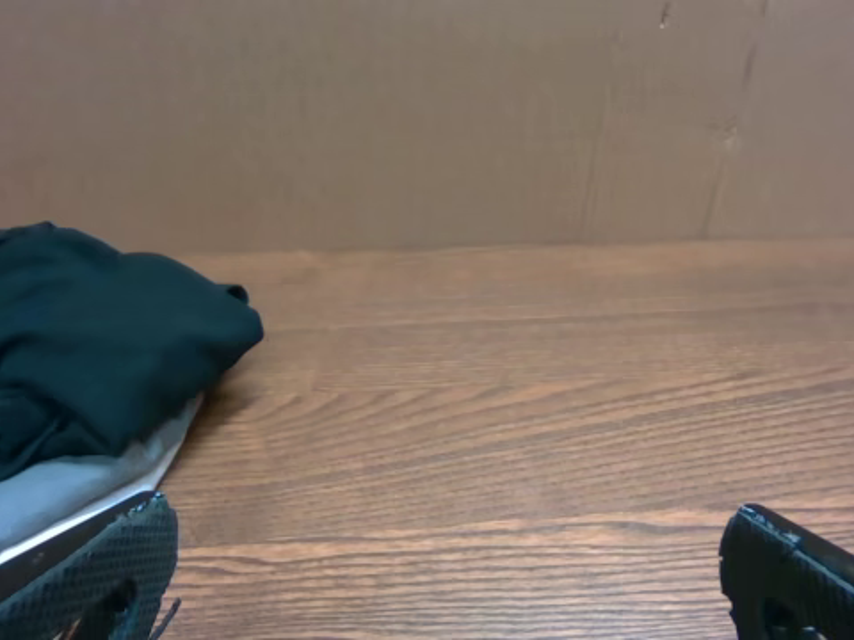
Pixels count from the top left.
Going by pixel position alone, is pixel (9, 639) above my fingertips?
no
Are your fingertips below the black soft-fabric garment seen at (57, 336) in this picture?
yes
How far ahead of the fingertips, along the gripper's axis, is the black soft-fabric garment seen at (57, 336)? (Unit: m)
0.172 m
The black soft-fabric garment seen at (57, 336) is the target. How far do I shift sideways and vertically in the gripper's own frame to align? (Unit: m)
left by 0.189 m and down by 0.055 m
